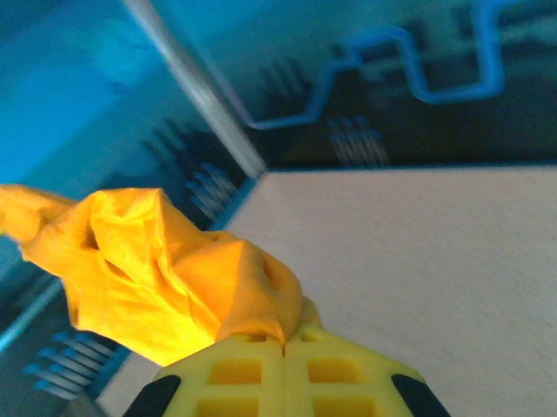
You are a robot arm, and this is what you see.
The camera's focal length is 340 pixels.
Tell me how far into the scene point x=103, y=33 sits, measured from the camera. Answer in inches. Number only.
29.3
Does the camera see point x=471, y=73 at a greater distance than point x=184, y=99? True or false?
False.
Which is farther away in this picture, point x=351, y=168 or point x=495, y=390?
point x=351, y=168
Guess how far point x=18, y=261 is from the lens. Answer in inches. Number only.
26.2
